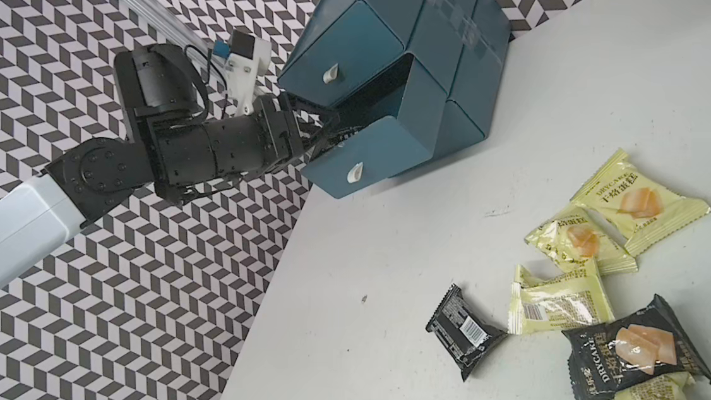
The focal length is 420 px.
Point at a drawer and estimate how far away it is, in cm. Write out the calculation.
Pixel: (403, 143)
Edge pixels: (316, 184), (441, 88)
Size in the image = √((441 - 316)² + (184 - 88)²) = 158 px
Physical size ≈ 19.7 cm
Distance = focal length · physical size / size in the image = 420 · 19.7 / 158 = 52.4 cm
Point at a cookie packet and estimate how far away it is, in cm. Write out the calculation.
Pixel: (638, 206)
Edge pixels: (602, 167), (672, 233)
Size in the image = √((672 - 602)² + (233 - 167)²) = 96 px
Physical size ≈ 6.8 cm
Distance = focal length · physical size / size in the image = 420 · 6.8 / 96 = 29.8 cm
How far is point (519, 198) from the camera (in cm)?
42.0
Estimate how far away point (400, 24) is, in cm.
46.3
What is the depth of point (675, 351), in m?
0.249
